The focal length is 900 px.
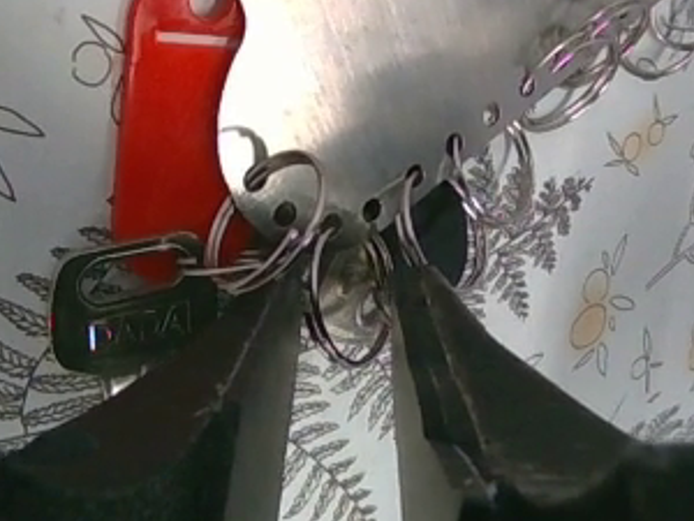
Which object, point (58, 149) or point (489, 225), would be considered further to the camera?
point (489, 225)

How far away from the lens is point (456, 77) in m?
0.156

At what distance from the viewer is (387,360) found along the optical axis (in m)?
0.175

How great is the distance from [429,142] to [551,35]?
3.6 centimetres

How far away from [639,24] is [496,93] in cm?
4.7

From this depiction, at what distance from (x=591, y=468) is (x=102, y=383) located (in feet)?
0.284

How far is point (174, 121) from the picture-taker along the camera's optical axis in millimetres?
128

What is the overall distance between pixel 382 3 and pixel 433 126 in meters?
0.025

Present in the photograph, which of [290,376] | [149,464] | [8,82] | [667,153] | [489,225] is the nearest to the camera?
[149,464]

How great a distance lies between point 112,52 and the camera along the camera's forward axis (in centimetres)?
12.1

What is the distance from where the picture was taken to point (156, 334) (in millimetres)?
138

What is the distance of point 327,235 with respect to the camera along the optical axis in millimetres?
150

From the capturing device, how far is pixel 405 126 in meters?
0.152

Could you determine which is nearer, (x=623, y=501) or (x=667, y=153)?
(x=623, y=501)

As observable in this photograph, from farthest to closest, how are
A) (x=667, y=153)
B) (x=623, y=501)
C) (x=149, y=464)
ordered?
1. (x=667, y=153)
2. (x=149, y=464)
3. (x=623, y=501)

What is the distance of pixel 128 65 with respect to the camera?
0.401 feet

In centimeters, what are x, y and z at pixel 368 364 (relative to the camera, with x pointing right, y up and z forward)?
(0.4, -1.9, 17.3)

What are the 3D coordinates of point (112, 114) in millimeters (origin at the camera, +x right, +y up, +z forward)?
(-33, 20, 125)

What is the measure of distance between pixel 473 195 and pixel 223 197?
55 mm

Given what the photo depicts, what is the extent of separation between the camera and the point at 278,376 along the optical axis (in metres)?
0.119

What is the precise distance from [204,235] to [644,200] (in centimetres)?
11.9

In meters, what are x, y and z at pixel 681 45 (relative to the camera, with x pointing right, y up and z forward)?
(0.077, 0.049, 0.202)

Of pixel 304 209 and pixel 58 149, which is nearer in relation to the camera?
pixel 58 149
